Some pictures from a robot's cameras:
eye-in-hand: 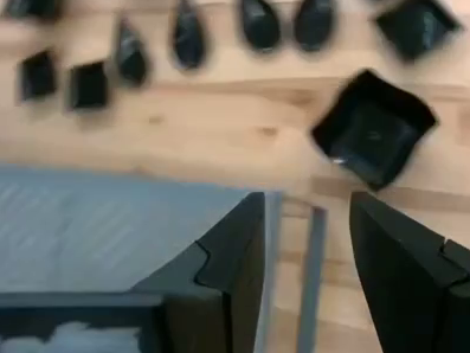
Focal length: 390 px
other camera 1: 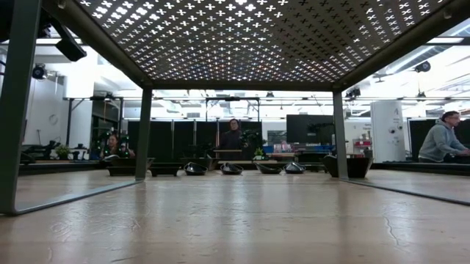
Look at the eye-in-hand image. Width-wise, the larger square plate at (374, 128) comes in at 3.4 inches.
